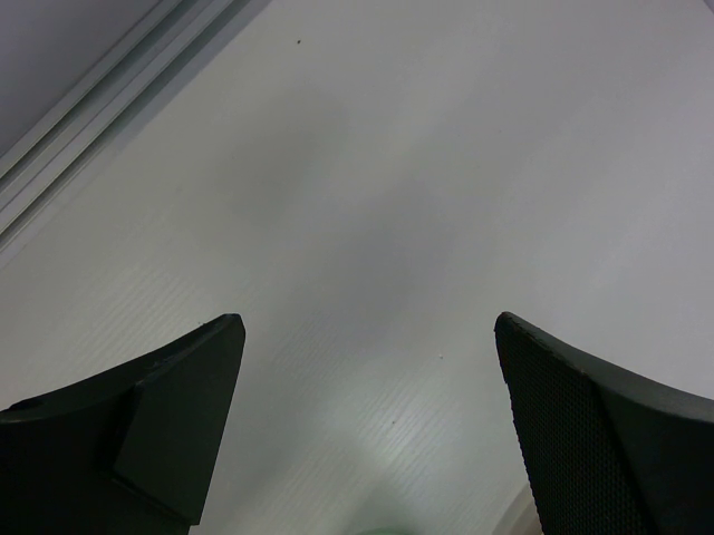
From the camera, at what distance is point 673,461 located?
58mm

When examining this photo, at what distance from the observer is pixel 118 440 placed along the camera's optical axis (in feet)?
0.268

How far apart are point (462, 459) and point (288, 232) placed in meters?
0.220

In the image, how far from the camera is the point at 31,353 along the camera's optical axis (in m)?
0.275

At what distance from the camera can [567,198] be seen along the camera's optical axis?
0.354 metres

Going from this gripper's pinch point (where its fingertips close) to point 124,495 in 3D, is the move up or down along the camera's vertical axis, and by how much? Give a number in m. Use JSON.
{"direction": "down", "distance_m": 0.025}

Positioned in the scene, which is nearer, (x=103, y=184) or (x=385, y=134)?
(x=103, y=184)

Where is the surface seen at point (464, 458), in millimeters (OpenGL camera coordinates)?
(80, -149, -338)

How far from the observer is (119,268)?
28.6 cm

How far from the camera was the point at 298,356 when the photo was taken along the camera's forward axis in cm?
31.0

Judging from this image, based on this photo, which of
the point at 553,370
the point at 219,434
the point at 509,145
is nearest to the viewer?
the point at 553,370

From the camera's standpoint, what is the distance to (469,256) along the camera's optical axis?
0.337m

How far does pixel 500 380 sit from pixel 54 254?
329 mm

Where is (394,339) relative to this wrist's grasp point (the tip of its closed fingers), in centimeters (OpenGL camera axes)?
(2.3, -3.4, -17.6)

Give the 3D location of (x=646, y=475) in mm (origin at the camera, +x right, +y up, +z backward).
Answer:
(42, -31, -64)

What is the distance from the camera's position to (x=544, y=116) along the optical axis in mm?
349

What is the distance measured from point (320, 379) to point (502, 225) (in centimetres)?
18.3

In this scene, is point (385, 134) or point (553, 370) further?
point (385, 134)

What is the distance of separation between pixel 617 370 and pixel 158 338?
0.909ft

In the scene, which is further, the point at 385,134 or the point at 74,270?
the point at 385,134

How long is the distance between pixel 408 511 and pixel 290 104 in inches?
12.35

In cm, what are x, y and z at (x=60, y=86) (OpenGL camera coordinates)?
(-20.2, 12.2, -28.9)

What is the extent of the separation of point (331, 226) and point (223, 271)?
8.1 cm

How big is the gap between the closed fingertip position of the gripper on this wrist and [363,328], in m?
0.172

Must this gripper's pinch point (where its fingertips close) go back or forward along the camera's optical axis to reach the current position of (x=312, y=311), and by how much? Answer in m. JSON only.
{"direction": "forward", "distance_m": 0.163}

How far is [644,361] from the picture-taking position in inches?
14.65

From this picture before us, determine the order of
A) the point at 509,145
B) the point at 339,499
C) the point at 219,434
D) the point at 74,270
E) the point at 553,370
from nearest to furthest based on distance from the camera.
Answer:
the point at 553,370 → the point at 219,434 → the point at 74,270 → the point at 339,499 → the point at 509,145
